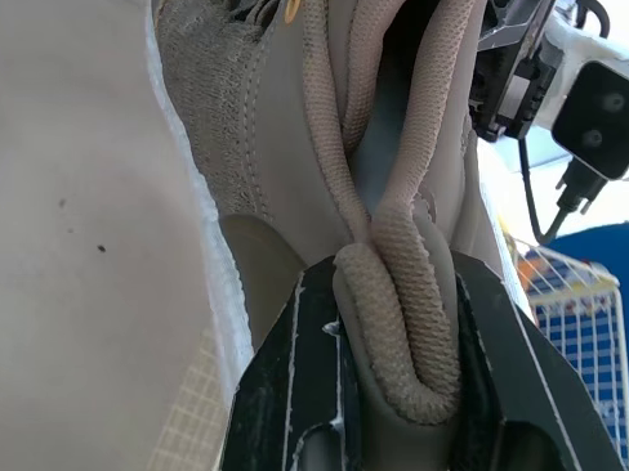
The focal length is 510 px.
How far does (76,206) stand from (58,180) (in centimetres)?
2.0

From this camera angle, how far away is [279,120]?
96mm

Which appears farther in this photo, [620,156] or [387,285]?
[620,156]

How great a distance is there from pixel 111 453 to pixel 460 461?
1.024ft

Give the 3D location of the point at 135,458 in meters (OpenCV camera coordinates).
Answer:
(-0.113, 0.142, 0.332)

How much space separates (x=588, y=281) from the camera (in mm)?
585

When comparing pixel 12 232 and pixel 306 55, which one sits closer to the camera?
pixel 306 55

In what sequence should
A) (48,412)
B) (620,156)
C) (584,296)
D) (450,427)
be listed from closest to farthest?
(450,427) → (620,156) → (48,412) → (584,296)

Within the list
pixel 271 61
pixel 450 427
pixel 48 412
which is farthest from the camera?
pixel 48 412

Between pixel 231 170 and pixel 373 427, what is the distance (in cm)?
7.1

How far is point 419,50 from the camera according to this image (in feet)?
0.260

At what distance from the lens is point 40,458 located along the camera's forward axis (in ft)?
0.975

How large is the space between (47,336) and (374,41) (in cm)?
30.1

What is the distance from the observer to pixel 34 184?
0.326 meters

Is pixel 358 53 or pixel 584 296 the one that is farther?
pixel 584 296

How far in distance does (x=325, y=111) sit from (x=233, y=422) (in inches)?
2.04

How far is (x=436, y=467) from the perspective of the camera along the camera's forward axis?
7.0 centimetres

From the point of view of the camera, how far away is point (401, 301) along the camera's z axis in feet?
0.225

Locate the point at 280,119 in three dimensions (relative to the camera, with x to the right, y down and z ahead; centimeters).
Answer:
(-0.6, -2.2, 9.5)

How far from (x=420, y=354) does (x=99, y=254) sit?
320 millimetres

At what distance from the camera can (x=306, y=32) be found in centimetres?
8.8

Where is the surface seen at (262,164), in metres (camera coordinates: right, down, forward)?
(-0.011, -0.015, 0.103)

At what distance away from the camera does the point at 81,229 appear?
34.0 centimetres
